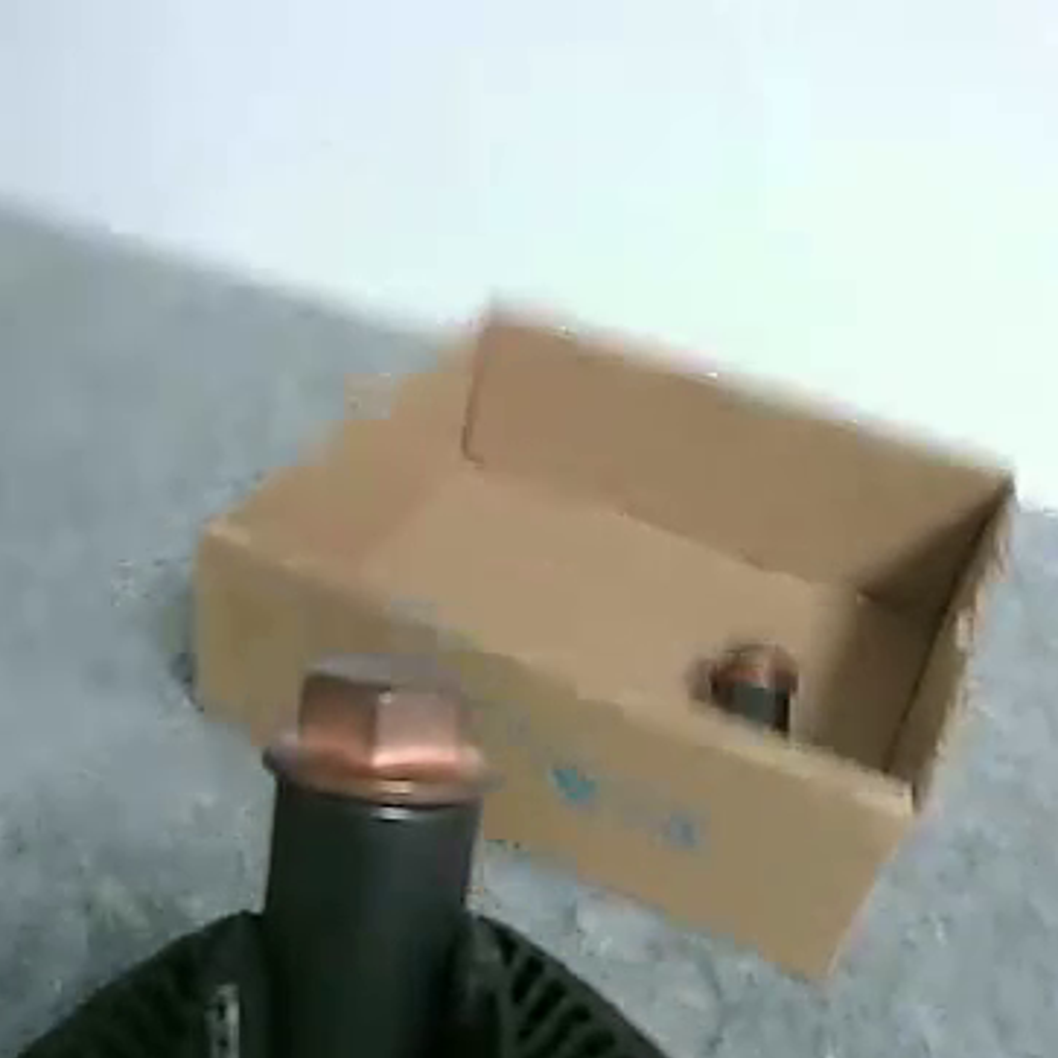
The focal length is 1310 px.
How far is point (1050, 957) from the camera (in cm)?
27.8
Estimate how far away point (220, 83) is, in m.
0.459
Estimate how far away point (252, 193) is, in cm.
47.8
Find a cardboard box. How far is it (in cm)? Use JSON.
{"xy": [561, 517], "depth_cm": 38.6}
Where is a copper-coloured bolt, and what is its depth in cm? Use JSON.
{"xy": [380, 735], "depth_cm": 11.2}
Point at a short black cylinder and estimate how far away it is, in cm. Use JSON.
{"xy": [368, 881], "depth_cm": 11.3}
